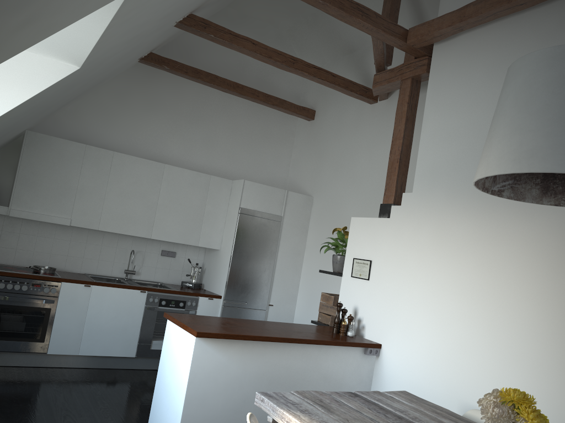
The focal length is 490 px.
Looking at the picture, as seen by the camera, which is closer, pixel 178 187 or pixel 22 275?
pixel 22 275

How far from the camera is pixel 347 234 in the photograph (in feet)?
16.8

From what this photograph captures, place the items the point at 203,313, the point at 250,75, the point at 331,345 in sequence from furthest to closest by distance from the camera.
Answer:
the point at 250,75, the point at 203,313, the point at 331,345

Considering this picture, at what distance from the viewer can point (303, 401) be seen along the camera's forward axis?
101 inches

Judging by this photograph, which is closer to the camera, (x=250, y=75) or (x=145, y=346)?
(x=145, y=346)

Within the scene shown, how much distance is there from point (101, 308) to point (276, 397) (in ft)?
10.7

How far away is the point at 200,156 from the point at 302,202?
4.93 ft

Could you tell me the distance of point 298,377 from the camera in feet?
12.4

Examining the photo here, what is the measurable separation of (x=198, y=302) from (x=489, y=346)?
343 centimetres

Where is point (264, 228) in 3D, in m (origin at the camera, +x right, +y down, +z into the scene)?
(-0.23, 0.22, 6.17)

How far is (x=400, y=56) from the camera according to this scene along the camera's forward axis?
5.62m

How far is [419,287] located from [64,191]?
149 inches

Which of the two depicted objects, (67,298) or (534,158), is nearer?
(534,158)

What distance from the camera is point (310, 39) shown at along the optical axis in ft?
22.6

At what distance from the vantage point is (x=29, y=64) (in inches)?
130

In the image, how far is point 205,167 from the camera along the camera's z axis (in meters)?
6.58

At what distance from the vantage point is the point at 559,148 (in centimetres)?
171

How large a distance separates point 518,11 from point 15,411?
15.6 ft

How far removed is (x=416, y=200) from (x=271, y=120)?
3.48 m

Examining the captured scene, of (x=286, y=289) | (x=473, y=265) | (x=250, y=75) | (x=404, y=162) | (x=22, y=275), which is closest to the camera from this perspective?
(x=473, y=265)

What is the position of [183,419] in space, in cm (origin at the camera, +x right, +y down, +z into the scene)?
(-67, 141, 329)

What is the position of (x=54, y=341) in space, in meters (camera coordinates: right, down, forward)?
(-2.32, 1.32, 4.97)

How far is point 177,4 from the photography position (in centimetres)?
359
